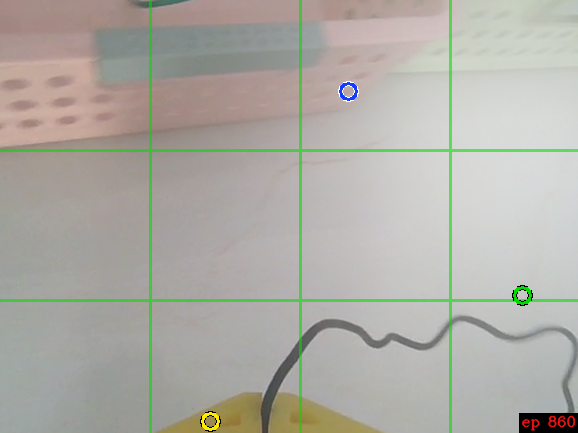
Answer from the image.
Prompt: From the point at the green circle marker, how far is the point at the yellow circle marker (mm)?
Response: About 238 millimeters apart.

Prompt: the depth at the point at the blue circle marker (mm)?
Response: Somewhere near 245 millimeters.

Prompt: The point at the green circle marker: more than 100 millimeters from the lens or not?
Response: Yes

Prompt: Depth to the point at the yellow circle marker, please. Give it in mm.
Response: Maybe 77 millimeters.

